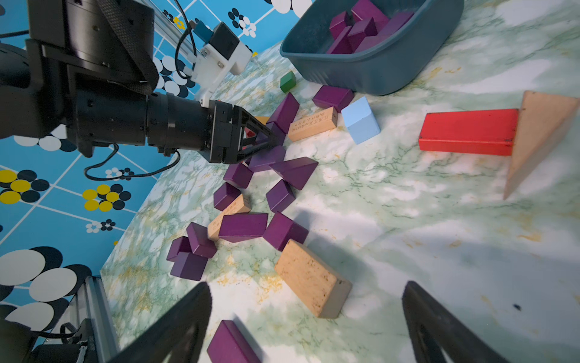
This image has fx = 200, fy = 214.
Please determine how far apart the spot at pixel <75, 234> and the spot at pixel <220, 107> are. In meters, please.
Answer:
~0.625 m
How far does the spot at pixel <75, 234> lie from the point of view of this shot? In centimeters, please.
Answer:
Around 57.0 cm.
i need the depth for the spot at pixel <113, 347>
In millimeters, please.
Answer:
About 342 mm from the camera.
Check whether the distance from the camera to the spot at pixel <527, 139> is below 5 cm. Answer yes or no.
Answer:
no
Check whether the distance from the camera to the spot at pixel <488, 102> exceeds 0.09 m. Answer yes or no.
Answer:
yes
